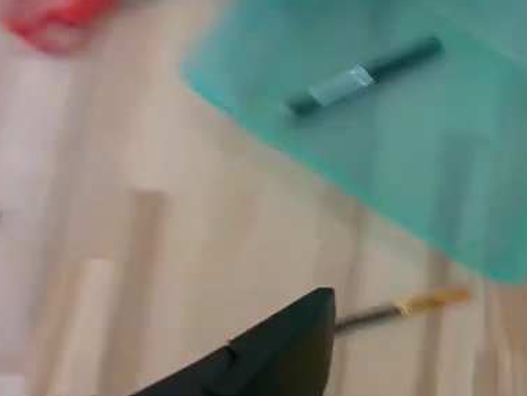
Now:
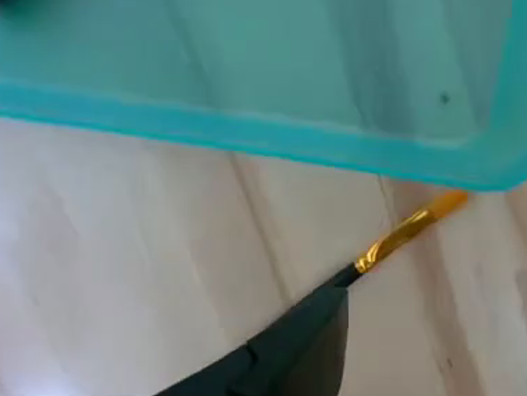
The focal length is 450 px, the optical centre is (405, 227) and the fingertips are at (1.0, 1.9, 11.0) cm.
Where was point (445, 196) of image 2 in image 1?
[455, 291]
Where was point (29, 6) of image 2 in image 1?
[318, 125]
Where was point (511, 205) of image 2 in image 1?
[486, 311]
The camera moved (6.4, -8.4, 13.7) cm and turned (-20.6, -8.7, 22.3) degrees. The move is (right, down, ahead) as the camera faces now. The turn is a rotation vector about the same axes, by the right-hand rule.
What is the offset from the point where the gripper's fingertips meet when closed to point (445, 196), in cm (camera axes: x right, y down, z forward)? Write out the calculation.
Match in image 1: (455, 291)
Lens distortion: small
Without the rotation = (455, 291) rotated by (20.6, 8.7, -22.3) degrees = (516, 91)
Shift in y = 91 − 196 = -105 px
Pixels from centre = 91 − 227 = -136 px
Depth = (focal length × move down − pixels from centre × move ahead) ÷ shift = (450 × (-8.4) − (-136) × 13.7) ÷ (-105) = (-3780 − (-1863.2)) ÷ (-105) = -1916.8 ÷ (-105) = 18.3 cm
Right of the camera = (x − centre x) × depth ÷ focal length = (445 − 405) × 18.3 ÷ 450 = 1.6 cm
Down from the camera = (y − centre y) × depth ÷ focal length = (196 − 227) × 18.3 ÷ 450 = -1.3 cm
From the fingertips = (right, down, depth) − fingertips = (1.6, -1.3, 18.3) − (1.0, 1.9, 11.0) = (0.6, -3.2, 7.3) cm
Is that point where the fingertips would close? no
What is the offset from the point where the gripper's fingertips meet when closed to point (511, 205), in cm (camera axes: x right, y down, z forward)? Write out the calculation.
Match in image 1: (486, 311)
Lens distortion: small
Without the rotation = (486, 311) rotated by (20.6, 8.7, -22.3) degrees = (555, 98)
Shift in y = 98 − 205 = -107 px
Pixels from centre = 98 − 227 = -129 px
Depth = (focal length × move down − pixels from centre × move ahead) ÷ shift = (450 × (-8.4) − (-129) × 13.7) ÷ (-107) = (-3780 − (-1767.3)) ÷ (-107) = -2012.7 ÷ (-107) = 18.8 cm
Right of the camera = (x − centre x) × depth ÷ focal length = (511 − 405) × 18.8 ÷ 450 = 4.4 cm
Down from the camera = (y − centre y) × depth ÷ focal length = (205 − 227) × 18.8 ÷ 450 = -0.9 cm
From the fingertips = (right, down, depth) − fingertips = (4.4, -0.9, 18.8) − (1.0, 1.9, 11.0) = (3.4, -2.8, 7.8) cm
Is that point where the fingertips would close? no
